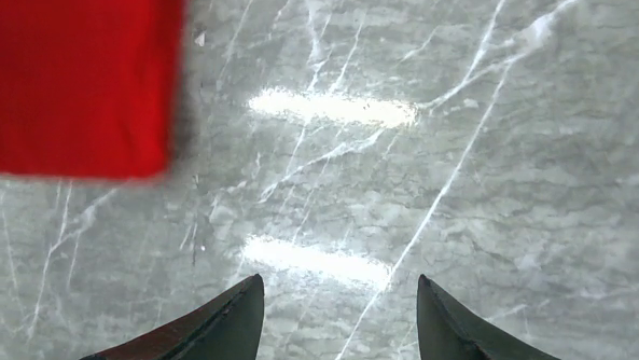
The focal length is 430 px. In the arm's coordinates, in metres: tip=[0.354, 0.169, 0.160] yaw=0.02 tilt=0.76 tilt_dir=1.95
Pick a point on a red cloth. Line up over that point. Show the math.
Red cloth: at (89, 44)
Spot straight below the gripper: (417, 225)
Gap right in the picture ≈ -0.247 m
Gap up in the picture ≈ 0.131 m
Picture right, in the arm's axes = (cos(yaw), sin(yaw)) = (cos(0.02), sin(0.02)) = (1.000, 0.020)
Picture up, in the arm's axes = (-sin(yaw), cos(yaw)) = (-0.020, 1.000)
Move = gap right × picture right + gap up × picture up = -0.247 × (1.000, 0.020) + 0.131 × (-0.020, 1.000) = (-0.250, 0.126) m
New position = tip + move = (0.354, 0.169) + (-0.250, 0.126) = (0.104, 0.295) m
Distance to move = √((-0.250)² + 0.126²) = 0.280 m
Lined up already (within 0.02 m)? 0.280 ≥ 0.02, so no
